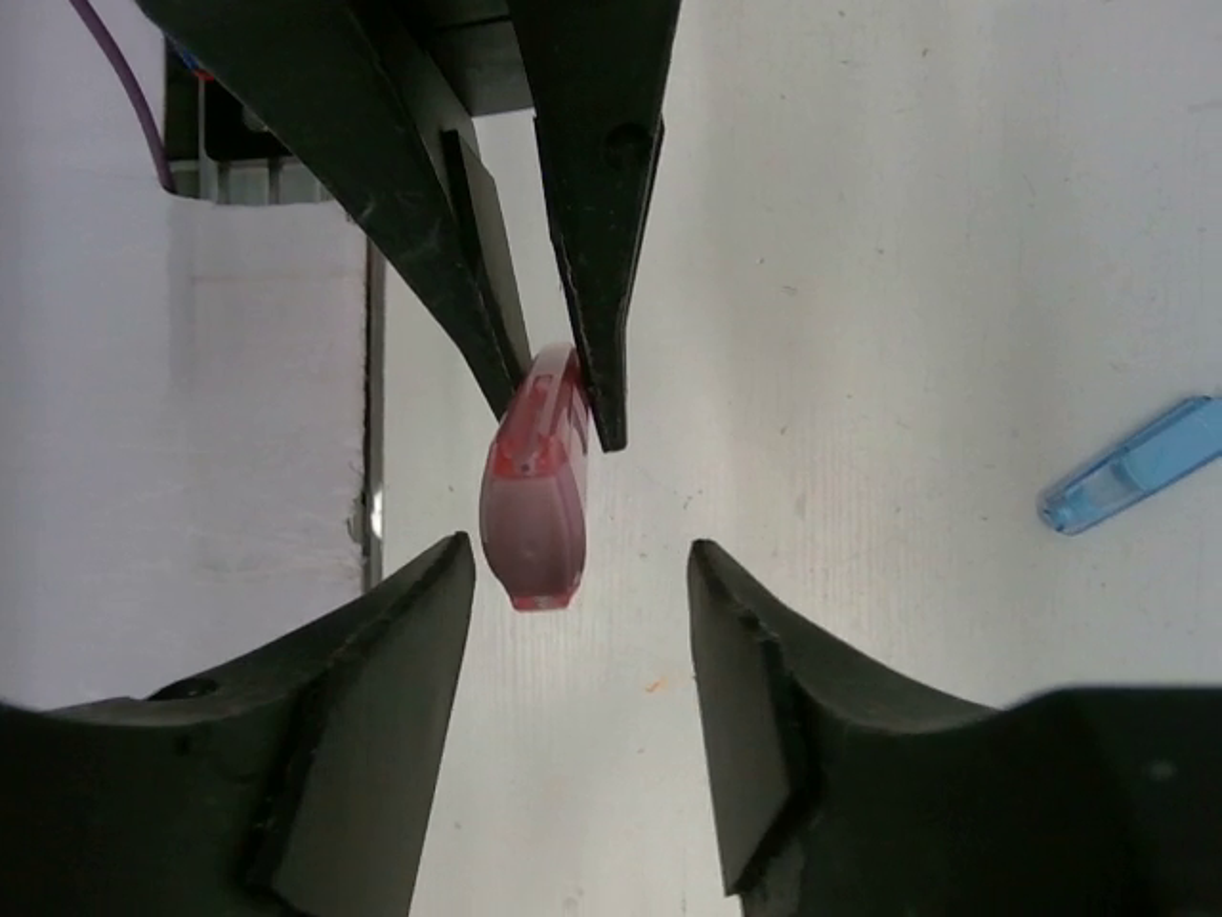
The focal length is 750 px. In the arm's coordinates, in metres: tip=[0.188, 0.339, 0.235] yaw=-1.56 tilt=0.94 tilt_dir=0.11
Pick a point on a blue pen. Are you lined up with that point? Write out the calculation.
Blue pen: at (1180, 440)
Where the gripper would land if it went straight down: (579, 552)
Offset right in the image: about 0.227 m
Offset up in the image: about 0.040 m
Image right, in the arm's axes = (cos(yaw), sin(yaw)) = (cos(-1.56), sin(-1.56)) = (0.011, -1.000)
Image up, in the arm's axes = (-sin(yaw), cos(yaw)) = (1.000, 0.011)
Move = offset right * image right + offset up * image up = 0.227 * (0.011, -1.000) + 0.040 * (1.000, 0.011) = (0.042, -0.227) m
Goal = tip + move = (0.188, 0.339) + (0.042, -0.227) = (0.230, 0.112) m
Distance to move = sqrt(0.042^2 + (-0.227)^2) = 0.231 m
Lined up (within 0.02 m)? 0.231 >= 0.02, so no
